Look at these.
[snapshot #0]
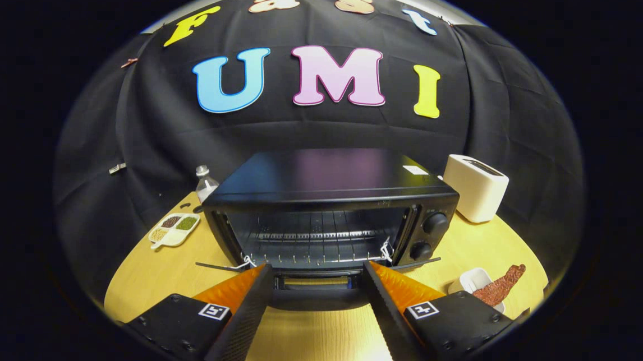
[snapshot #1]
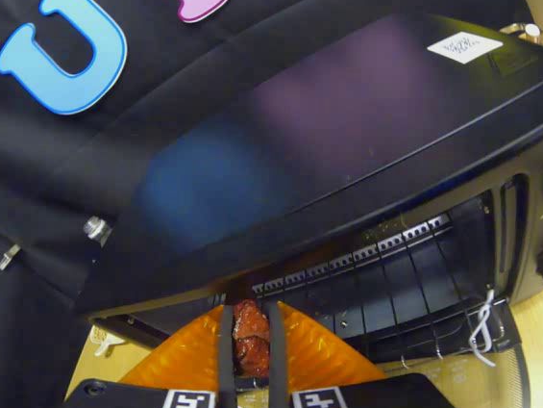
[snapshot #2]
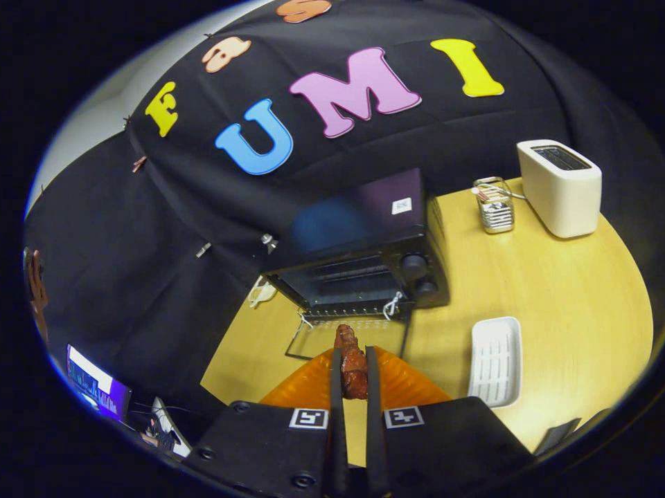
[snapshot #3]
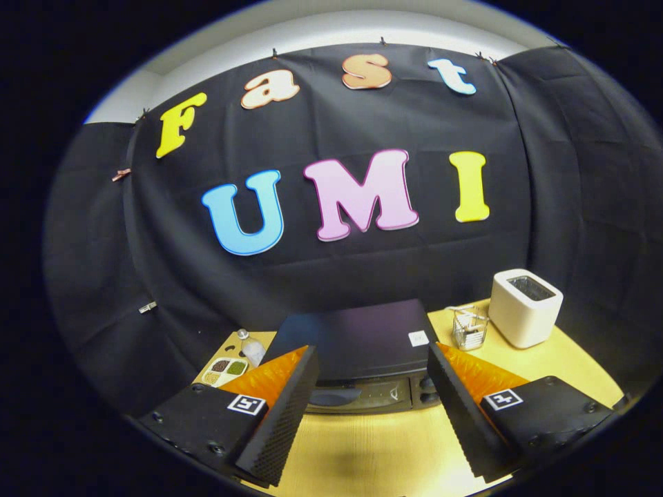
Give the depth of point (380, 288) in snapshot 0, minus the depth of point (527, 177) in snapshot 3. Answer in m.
-0.586 m
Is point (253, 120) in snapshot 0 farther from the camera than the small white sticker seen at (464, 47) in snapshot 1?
Yes
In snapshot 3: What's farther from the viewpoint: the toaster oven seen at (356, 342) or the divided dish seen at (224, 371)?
The divided dish
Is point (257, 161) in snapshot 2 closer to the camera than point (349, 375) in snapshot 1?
No
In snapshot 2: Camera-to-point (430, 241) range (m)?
0.269 m
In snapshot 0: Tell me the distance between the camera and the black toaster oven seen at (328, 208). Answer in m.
0.193 m
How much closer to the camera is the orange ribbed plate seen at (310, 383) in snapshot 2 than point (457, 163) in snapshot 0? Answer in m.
0.362 m
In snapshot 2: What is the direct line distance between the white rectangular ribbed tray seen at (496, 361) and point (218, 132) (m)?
1.153 m
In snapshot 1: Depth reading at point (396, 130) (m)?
0.127 m
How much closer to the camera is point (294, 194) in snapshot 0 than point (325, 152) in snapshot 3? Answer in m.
0.545 m
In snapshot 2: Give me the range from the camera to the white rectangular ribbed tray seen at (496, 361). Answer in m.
0.212 m
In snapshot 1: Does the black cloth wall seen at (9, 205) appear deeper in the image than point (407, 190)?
Yes
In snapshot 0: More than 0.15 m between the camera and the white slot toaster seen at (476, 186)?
Yes
